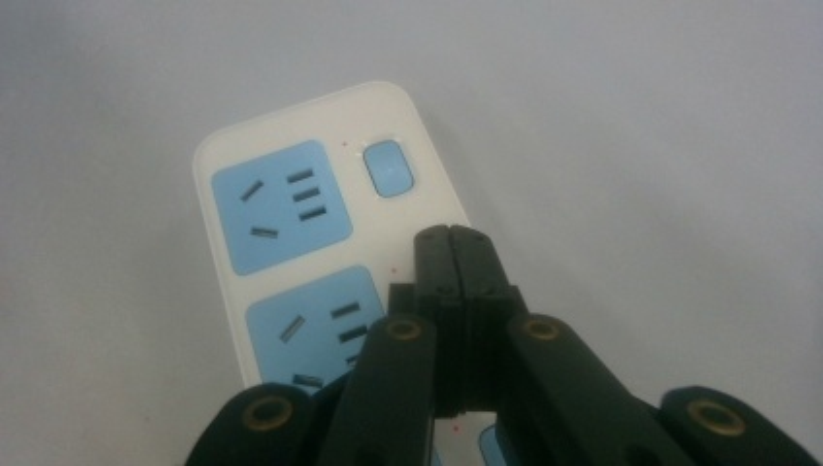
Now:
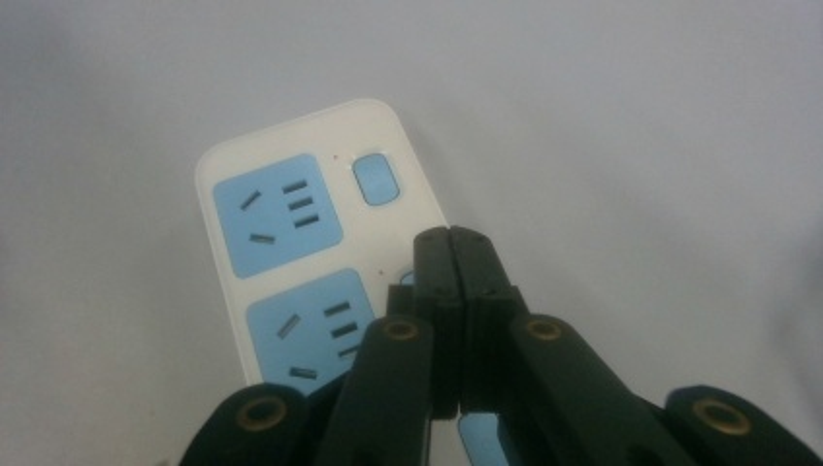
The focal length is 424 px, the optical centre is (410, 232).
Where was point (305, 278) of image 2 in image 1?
[311, 276]
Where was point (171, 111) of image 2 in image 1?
[171, 97]
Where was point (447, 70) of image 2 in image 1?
[464, 54]
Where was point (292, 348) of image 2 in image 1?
[295, 352]
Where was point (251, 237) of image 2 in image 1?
[252, 231]
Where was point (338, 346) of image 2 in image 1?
[346, 351]
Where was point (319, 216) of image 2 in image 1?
[326, 208]
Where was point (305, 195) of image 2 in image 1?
[311, 185]
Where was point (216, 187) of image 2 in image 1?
[215, 176]
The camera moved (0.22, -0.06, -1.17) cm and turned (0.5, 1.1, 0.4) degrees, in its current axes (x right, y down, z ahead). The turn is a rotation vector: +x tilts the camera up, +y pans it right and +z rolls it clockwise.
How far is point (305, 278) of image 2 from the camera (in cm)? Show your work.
Match in image 1: (311, 276)
Lens distortion: small
Without the rotation = (311, 276) rotated by (-0.5, -1.1, -0.4) degrees = (303, 281)
Disparity in y = 281 - 278 = 3 px, too small to triangulate
Estimated depth ≈ 12.5 cm
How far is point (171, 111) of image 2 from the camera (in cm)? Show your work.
Match in image 1: (171, 97)
Lens distortion: small
Without the rotation = (171, 97) rotated by (-0.5, -1.1, -0.4) degrees = (160, 101)
Disparity in x = 160 - 171 = -11 px
Pixels from centre = 160 - 410 = -250 px
Depth = (focal length × move right - pixels from centre × move ahead) / disparity = (424 × 0.22 - (-250) × (-1.17)) / (-11) = (93.28 - 292.5) / (-11) = -199.22 / (-11) = 18.1 cm
